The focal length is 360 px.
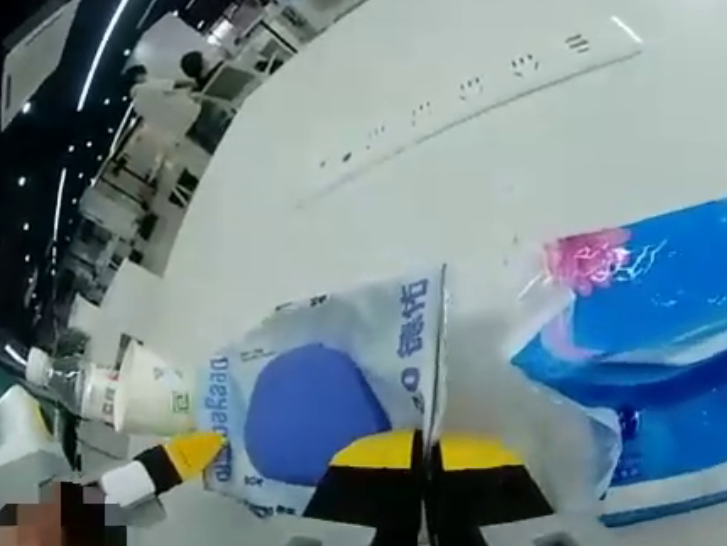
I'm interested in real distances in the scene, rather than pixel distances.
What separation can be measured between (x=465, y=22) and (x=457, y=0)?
0.283 feet

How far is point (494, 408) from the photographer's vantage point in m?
0.13

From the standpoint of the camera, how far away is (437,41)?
0.29 meters

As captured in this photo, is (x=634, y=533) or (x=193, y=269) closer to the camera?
(x=634, y=533)

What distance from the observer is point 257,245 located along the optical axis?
33.7cm

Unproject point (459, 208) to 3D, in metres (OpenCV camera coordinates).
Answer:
(0.050, -0.034, 0.182)

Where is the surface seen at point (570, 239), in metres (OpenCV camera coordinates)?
(0.077, -0.013, 0.117)

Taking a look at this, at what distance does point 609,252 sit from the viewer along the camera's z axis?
0.10m

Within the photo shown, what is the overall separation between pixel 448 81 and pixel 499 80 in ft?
0.16

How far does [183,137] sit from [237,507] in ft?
11.54

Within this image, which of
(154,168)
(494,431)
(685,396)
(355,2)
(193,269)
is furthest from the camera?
(154,168)

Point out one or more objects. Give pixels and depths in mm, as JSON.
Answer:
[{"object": "flush socket strip", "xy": [469, 90], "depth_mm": 222}, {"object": "blue tissue pack", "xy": [722, 335], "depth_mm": 50}]

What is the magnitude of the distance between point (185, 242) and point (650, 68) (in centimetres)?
65.6

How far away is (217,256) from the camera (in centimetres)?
41.4

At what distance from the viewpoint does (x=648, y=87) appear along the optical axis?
0.412ft

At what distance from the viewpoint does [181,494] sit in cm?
27.5

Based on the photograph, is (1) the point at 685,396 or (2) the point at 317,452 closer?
(1) the point at 685,396

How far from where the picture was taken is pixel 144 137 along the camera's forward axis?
13.842ft
